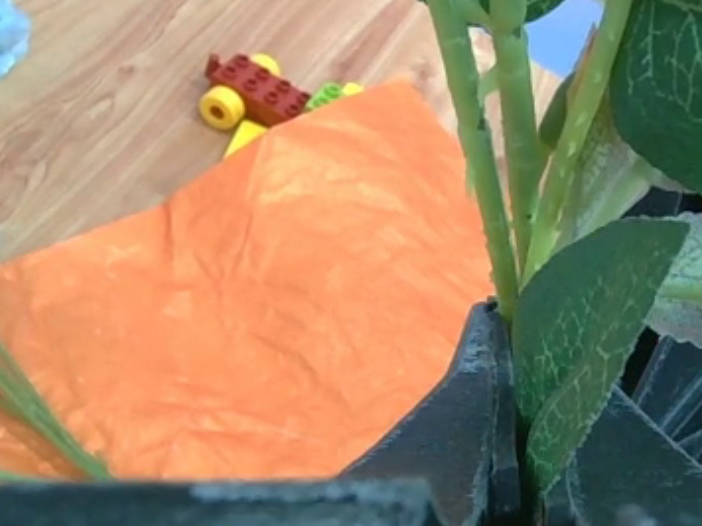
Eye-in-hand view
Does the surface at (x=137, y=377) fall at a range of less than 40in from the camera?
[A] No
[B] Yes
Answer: B
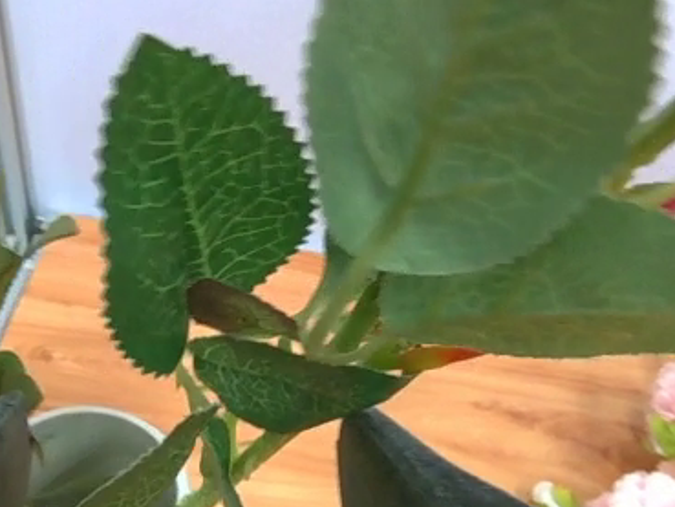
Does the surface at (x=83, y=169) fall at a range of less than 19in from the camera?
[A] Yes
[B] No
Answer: B
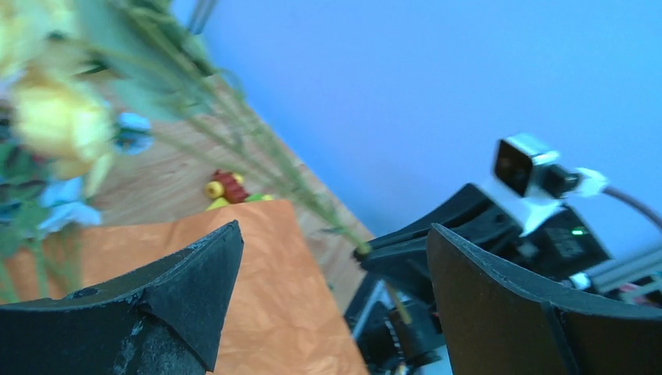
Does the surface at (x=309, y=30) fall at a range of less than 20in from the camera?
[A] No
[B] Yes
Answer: A
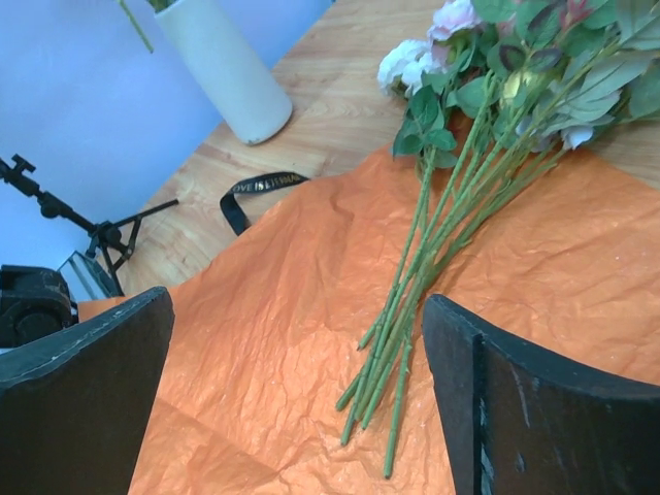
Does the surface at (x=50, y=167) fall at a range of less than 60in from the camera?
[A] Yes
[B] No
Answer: A
